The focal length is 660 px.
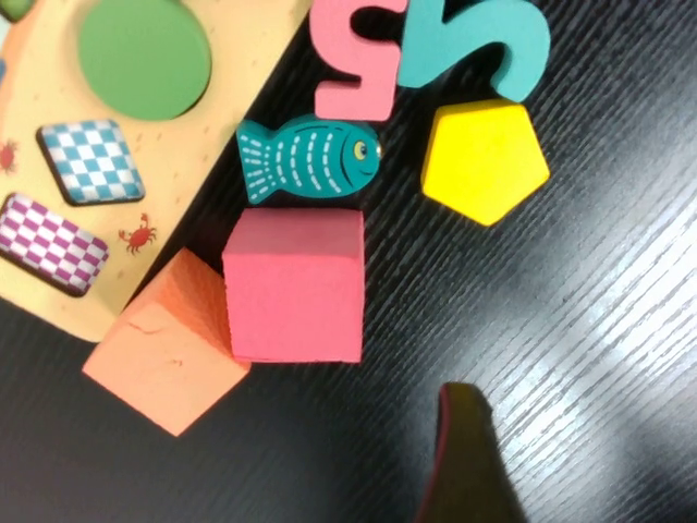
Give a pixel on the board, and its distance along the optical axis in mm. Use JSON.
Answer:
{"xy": [186, 163], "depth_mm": 195}

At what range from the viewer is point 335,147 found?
18.5 centimetres

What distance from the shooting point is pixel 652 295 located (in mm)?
213

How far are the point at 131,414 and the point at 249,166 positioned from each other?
0.362 ft

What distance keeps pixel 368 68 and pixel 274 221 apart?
5.1 centimetres

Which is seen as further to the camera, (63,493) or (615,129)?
(63,493)

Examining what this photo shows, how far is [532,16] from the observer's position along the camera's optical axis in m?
0.170

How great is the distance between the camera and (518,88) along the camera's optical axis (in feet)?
0.580

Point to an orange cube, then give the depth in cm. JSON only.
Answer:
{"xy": [164, 349], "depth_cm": 18.9}

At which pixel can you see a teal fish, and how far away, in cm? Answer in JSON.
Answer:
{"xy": [310, 160], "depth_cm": 18.7}

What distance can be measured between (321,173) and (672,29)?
0.335ft

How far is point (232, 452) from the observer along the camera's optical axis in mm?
248

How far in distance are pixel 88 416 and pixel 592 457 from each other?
0.183 metres

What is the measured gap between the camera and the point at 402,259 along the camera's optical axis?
212 mm

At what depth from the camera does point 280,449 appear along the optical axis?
0.809 ft

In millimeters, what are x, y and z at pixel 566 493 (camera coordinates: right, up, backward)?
(81, -85, -250)

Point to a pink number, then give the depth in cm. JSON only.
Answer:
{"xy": [354, 56], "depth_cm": 17.5}

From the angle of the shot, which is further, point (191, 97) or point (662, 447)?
point (662, 447)

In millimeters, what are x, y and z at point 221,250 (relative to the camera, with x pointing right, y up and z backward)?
(-42, 6, -213)

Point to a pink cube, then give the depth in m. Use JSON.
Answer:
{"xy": [295, 283], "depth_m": 0.178}

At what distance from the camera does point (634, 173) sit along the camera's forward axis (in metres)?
0.197

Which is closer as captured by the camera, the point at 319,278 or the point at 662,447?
the point at 319,278
